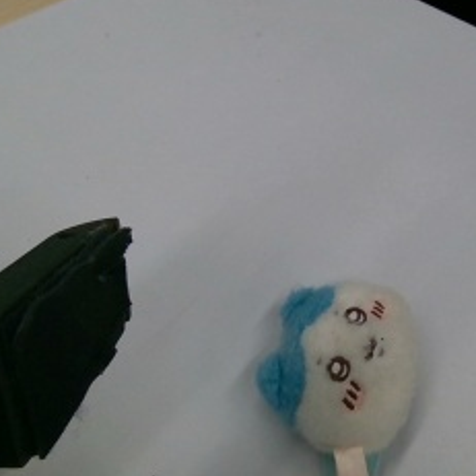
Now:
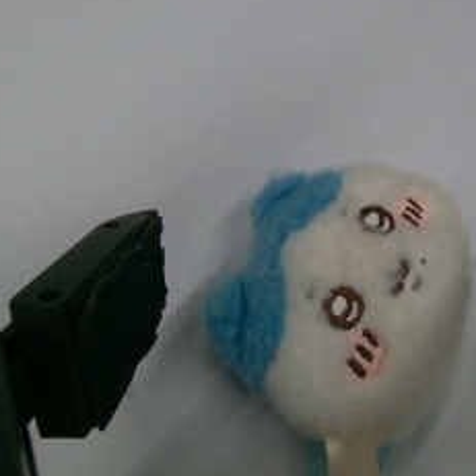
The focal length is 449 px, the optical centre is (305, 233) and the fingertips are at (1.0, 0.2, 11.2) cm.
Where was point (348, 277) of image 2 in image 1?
[340, 351]
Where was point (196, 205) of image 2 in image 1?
[243, 312]
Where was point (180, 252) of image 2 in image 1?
[235, 343]
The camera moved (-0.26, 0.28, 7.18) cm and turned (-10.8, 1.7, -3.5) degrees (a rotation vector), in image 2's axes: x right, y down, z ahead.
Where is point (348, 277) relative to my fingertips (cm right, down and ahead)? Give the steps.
In image 1: (340, 351)
Lens distortion: small
With the camera's turn undone = (340, 351) rotated by (10.8, -1.7, 3.5) degrees = (321, 265)
Shift in x = 321 − 348 = -27 px
Pixels from centre = 321 − 305 = 16 px
Depth = (focal length × move right − pixels from centre × move ahead) ÷ shift = (449 × (-0.26) − 16 × 7.18) ÷ (-27) = (-116.74 − 114.88) ÷ (-27) = -231.62 ÷ (-27) = 8.6 cm
Right of the camera = (x − centre x) × depth ÷ focal length = (348 − 305) × 8.6 ÷ 449 = 0.8 cm
Down from the camera = (y − centre y) × depth ÷ focal length = (277 − 233) × 8.6 ÷ 449 = 0.8 cm
From the fingertips = (right, down, depth) − fingertips = (0.8, 0.8, 8.6) − (1.0, 0.2, 11.2) = (-0.2, 0.6, -2.6) cm
Between the fingers? maybe
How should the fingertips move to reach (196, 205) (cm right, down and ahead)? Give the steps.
In image 1: (243, 312)
Lens distortion: small
With the camera's turn undone = (243, 312) rotated by (10.8, -1.7, 3.5) degrees = (228, 222)
Shift in x = 228 − 196 = 32 px
Pixels from centre = 228 − 305 = -77 px
Depth = (focal length × move right − pixels from centre × move ahead) ÷ shift = (449 × (-0.26) − (-77) × 7.18) ÷ 32 = (-116.74 − (-552.86)) ÷ 32 = 436.12 ÷ 32 = 13.6 cm
Right of the camera = (x − centre x) × depth ÷ focal length = (196 − 305) × 13.6 ÷ 449 = -3.3 cm
Down from the camera = (y − centre y) × depth ÷ focal length = (205 − 233) × 13.6 ÷ 449 = -0.8 cm
From the fingertips = (right, down, depth) − fingertips = (-3.3, -0.8, 13.6) − (1.0, 0.2, 11.2) = (-4.3, -1.0, 2.4) cm
Between the fingers? no
